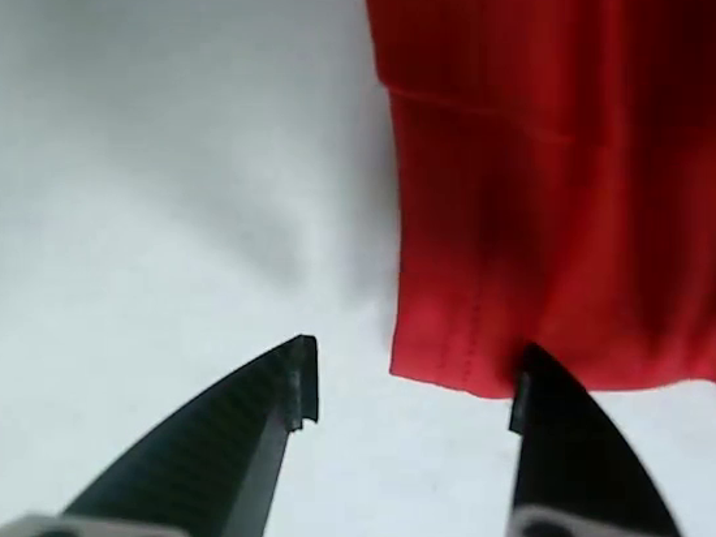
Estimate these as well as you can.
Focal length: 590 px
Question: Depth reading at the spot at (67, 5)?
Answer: It's roughly 114 mm from the lens.

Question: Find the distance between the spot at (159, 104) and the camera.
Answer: Somewhere near 121 mm.

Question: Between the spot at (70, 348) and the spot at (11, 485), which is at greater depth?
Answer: I'd go with the spot at (11, 485).

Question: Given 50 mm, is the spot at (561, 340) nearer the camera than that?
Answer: No.

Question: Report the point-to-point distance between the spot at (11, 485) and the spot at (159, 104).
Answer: About 141 mm.

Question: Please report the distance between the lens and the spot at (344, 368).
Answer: Looks like 144 mm.

